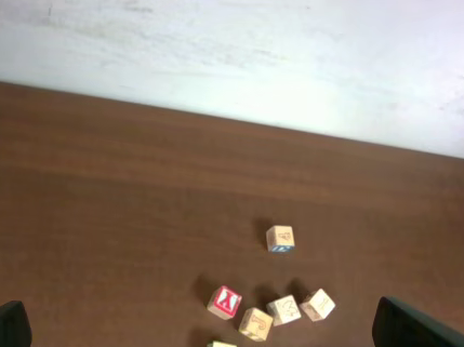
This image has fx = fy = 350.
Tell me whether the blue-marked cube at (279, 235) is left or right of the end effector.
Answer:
Aligning the TCP with the blue-marked cube at (279, 235) requires a shift to the right.
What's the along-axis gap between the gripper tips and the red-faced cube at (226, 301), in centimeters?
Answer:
Ignoring sideways offset, the red-faced cube at (226, 301) is ahead of the fingertips along the tool axis by 27.3 centimeters.
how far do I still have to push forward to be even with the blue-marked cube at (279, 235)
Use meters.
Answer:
For the fingertips to be even with the blue-marked cube at (279, 235), the arm must advance 0.365 meters.
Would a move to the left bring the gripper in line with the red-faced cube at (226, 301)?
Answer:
nope
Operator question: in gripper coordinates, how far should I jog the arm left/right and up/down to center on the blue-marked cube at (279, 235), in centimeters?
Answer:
In the tool frame, pointing the fingers straight at the blue-marked cube at (279, 235) calls for a shift of 10.9 centimeters right and 20.8 centimeters down.
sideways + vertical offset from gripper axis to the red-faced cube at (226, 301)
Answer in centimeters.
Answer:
To line the gripper up with the red-faced cube at (226, 301) in its own frame, it should move 2.8 centimeters right and 24.9 centimeters down.
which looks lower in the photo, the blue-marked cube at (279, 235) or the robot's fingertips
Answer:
In the photo, the robot's fingertips appear lower than the blue-marked cube at (279, 235).
